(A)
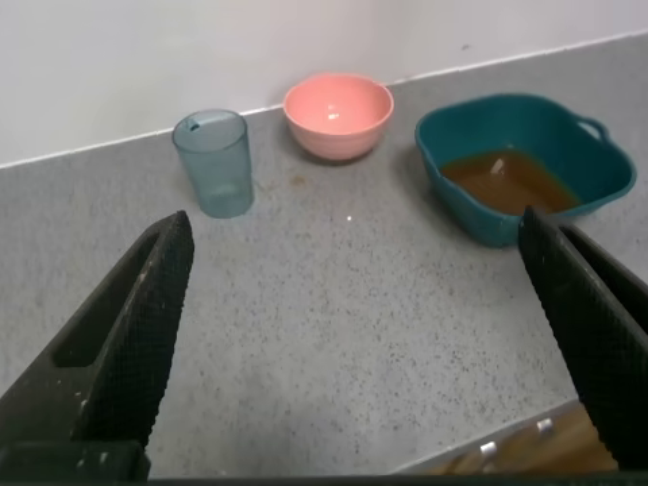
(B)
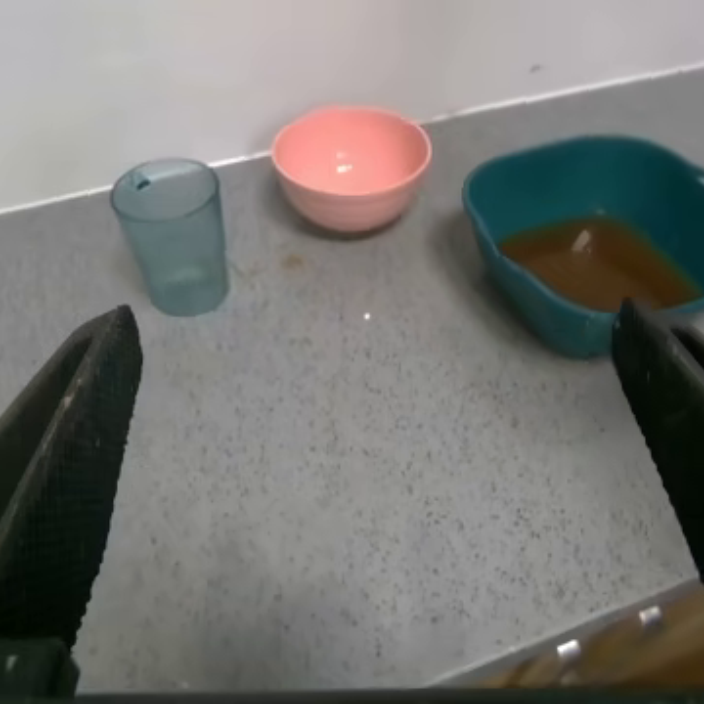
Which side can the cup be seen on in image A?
left
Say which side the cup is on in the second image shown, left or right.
left
